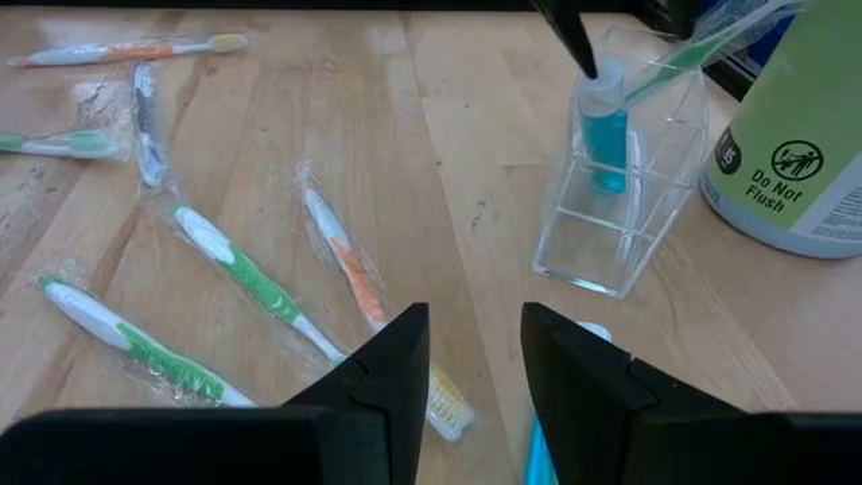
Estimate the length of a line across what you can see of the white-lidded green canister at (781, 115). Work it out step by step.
True size ≈ 11.8 cm
Edges: (781, 43), (781, 248)
Apparent size = 248 − 43 = 205 px
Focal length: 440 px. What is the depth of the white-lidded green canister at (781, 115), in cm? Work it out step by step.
Distance from the camera = focal length × true size ÷ apparent size = 440 × 11.8 ÷ 205 = 25.3 cm
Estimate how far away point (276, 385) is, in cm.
19.0
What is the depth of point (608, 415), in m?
0.06
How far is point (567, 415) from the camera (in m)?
0.08
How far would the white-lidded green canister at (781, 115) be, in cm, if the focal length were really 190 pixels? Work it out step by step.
Distance from the camera = focal length × true size ÷ apparent size = 190 × 11.8 ÷ 205 = 10.9 cm
